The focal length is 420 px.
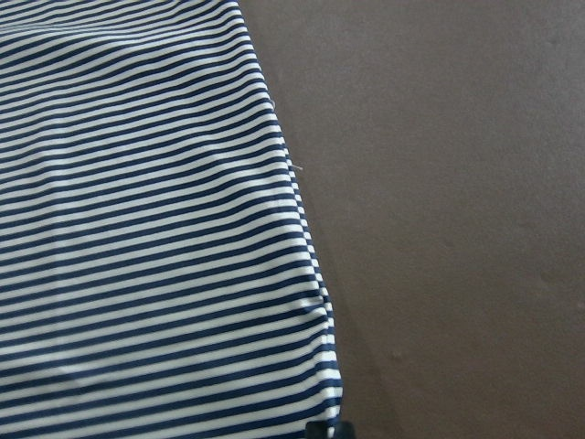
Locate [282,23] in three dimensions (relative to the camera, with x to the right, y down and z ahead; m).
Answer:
(-0.006, -0.106, 0.229)

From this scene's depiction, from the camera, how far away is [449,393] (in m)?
0.158

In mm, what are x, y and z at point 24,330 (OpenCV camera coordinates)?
(-116, 49, 182)

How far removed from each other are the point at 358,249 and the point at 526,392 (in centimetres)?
8.1

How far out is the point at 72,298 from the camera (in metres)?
0.185

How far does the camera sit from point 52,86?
22.9cm

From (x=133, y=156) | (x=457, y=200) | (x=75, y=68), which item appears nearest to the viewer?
(x=457, y=200)

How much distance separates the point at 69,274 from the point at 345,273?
0.402ft

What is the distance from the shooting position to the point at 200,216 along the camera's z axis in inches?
7.53

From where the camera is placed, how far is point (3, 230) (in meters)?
0.201

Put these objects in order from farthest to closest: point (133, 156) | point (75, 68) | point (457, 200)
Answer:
point (75, 68) > point (133, 156) > point (457, 200)

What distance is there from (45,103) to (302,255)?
16.4 cm

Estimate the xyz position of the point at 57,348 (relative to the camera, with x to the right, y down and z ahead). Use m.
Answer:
(-0.099, 0.055, 0.177)

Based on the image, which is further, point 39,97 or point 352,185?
point 39,97

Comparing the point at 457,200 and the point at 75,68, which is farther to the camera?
the point at 75,68

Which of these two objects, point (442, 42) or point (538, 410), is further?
point (442, 42)

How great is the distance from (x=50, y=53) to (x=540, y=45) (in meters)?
0.257

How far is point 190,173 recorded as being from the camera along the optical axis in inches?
7.88

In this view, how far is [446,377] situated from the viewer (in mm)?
160

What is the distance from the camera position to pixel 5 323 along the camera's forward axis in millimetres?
184

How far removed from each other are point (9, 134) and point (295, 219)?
16.3 centimetres

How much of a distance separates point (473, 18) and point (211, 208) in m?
0.163

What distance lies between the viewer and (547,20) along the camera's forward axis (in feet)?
0.690
